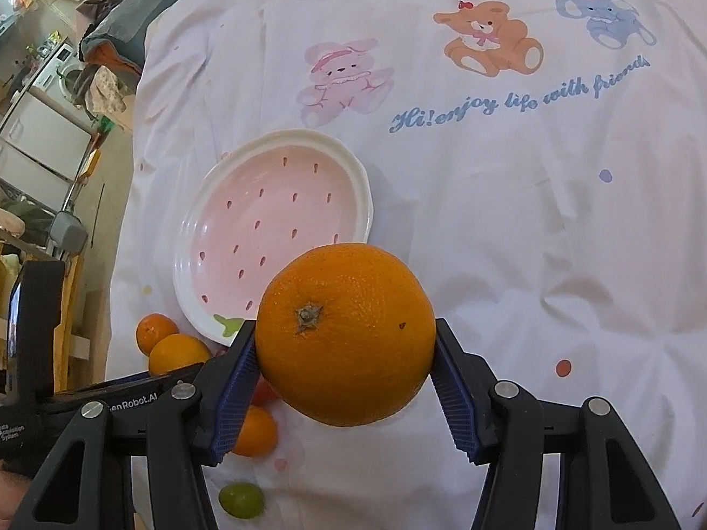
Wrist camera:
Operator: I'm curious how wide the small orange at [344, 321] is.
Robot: about 5.7 cm
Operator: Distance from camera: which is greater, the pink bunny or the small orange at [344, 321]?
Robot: the pink bunny
